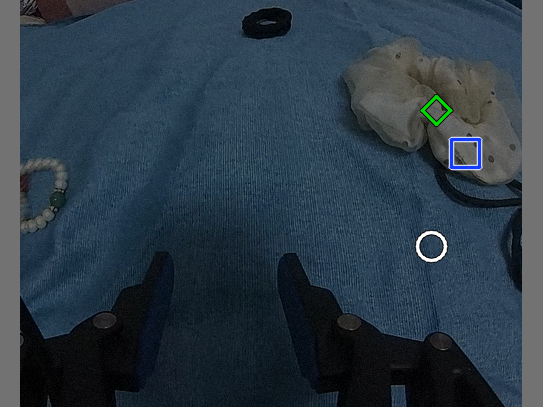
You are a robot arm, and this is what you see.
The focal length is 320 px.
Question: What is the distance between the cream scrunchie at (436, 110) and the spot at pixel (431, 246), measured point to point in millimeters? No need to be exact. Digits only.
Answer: 75

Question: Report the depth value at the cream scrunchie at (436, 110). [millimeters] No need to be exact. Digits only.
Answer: 158

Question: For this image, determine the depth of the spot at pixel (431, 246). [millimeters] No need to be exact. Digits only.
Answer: 155

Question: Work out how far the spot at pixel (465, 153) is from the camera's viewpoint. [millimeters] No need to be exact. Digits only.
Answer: 154

